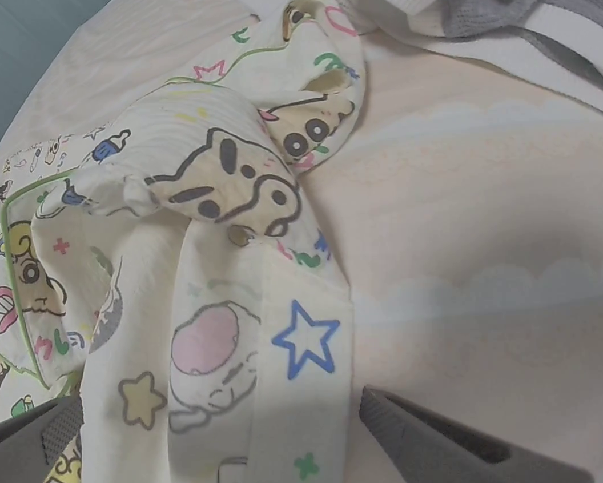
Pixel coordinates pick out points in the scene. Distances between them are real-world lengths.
Operator: What is the distance between the spot at (329,438) and the spot at (300,384), measured point to point?
Robot: approx. 0.021 m
Operator: Is the spot at (0,364) out past 0.06 m from the camera?
Robot: yes
Operator: Which is at less depth: the spot at (438,252) or the spot at (340,147)?
Robot: the spot at (438,252)
Operator: Please tell me whether the spot at (35,6) or the spot at (329,438) is farther from the camera.
Robot: the spot at (35,6)
Operator: Please determine how far apart the spot at (340,147) and the spot at (0,364) are.
Robot: approx. 0.279 m
Operator: Figure out whether the spot at (157,18) or the spot at (300,384) is nearer the camera.
Robot: the spot at (300,384)
Operator: What is the Euclidean distance between the spot at (157,18) and the spot at (438,252)?
Robot: approx. 0.510 m
